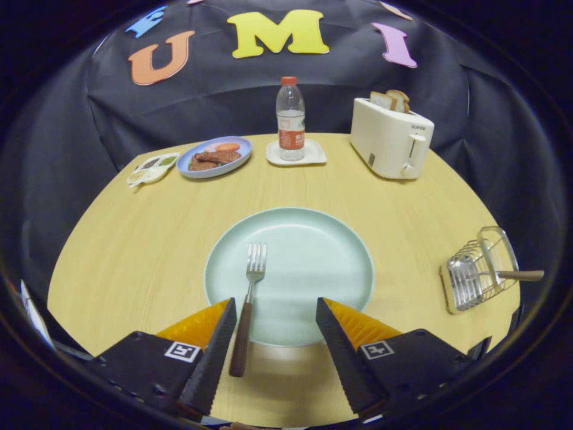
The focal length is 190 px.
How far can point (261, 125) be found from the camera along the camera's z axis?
0.669 metres

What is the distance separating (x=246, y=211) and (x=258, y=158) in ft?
0.699

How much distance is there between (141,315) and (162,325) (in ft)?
0.145

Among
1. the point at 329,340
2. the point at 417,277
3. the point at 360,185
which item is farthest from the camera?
the point at 360,185

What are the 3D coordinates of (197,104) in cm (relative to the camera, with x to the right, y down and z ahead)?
(-34.0, -49.9, 57.0)

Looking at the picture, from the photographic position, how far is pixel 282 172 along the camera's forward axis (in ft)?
1.350

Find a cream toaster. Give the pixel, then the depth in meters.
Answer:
(391, 138), 0.303 meters

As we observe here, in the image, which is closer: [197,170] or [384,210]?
[384,210]

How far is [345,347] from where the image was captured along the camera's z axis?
7.2cm

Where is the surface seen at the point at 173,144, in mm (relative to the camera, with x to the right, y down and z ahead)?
(-485, -360, 680)

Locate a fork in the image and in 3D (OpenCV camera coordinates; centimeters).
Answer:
(249,299), at (-3.9, 10.6, 18.9)

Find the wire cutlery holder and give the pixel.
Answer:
(478, 269)

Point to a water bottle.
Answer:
[290, 119]

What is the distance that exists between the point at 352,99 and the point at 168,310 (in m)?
0.861

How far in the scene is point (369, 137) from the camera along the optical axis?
1.214ft

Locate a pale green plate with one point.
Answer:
[325, 238]

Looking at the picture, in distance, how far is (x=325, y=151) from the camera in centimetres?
48.8

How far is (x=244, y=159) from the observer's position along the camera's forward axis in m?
0.428

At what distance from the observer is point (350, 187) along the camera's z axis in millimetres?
362

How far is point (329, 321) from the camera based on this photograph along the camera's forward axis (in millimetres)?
109

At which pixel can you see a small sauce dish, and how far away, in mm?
(152, 166), 461 mm

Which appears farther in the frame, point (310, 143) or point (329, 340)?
point (310, 143)

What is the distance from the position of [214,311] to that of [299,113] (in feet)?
1.363
